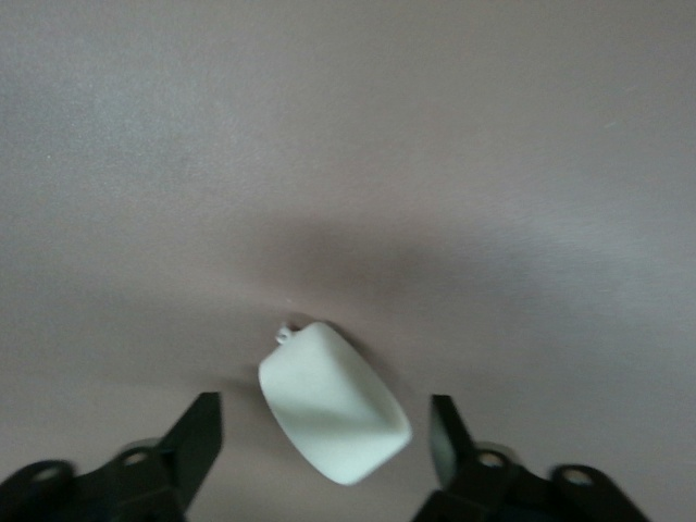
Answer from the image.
Q1. Tell me which of the point at 635,461 and the point at 156,319 is more distant from the lens.
A1. The point at 635,461

Q2. I want to know how far the bun near 335,404 is from the camera.
A2. 0.157 m

Q3. Find the real distance, not the image one, between the point at 635,461 and the bun near 335,404.
A3. 0.160 m

Q4. what's the real distance the point at 587,332 to the point at 210,277
A4. 0.170 m

